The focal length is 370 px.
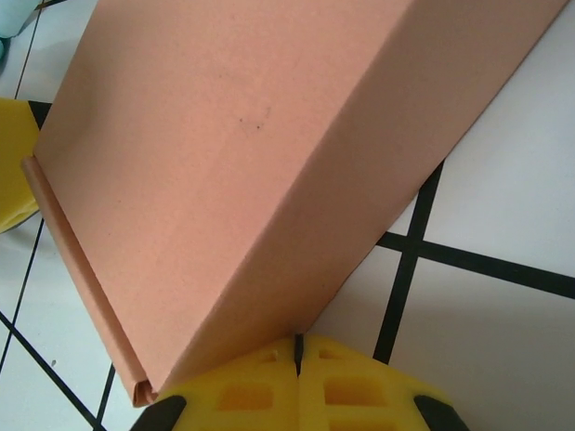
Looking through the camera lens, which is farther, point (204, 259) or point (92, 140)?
point (92, 140)

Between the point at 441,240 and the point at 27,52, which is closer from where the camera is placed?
the point at 441,240

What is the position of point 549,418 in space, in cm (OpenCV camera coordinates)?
(4.8, 3.7, 6.6)

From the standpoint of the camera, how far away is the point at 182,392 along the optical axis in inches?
2.53

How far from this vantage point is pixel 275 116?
0.201ft

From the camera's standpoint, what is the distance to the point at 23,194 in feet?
0.455

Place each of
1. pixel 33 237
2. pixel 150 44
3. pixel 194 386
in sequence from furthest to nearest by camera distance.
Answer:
pixel 33 237 > pixel 150 44 > pixel 194 386

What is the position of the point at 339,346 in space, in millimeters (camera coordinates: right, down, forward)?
(12, 29, 82)

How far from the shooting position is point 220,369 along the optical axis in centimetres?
7.3

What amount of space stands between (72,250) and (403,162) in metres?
0.083

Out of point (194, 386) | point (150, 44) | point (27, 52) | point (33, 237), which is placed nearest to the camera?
point (194, 386)

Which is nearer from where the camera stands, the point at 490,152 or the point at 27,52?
the point at 490,152

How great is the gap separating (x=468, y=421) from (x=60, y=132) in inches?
5.30

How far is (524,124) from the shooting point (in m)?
0.077

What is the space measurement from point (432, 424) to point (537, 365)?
0.030m

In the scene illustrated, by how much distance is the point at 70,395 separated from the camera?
15.7 centimetres

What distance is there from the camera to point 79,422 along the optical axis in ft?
0.488

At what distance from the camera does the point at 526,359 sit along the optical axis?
70mm

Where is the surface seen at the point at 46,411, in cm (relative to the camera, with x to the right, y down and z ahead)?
(-11.0, 8.9, 16.5)

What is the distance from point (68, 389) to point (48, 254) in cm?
7.2

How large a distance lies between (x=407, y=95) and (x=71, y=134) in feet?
0.322

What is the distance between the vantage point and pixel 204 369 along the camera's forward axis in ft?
0.236

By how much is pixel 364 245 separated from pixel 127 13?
8.8cm
